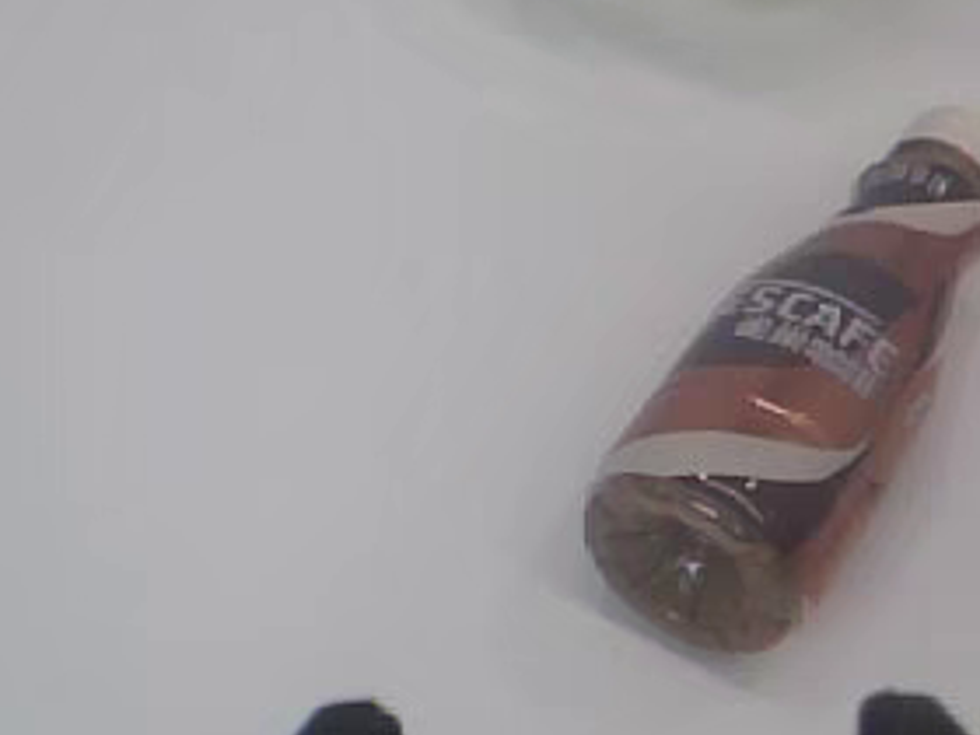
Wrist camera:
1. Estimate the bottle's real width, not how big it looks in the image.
5.3 cm
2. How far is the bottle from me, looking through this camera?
It's about 38.7 cm away.
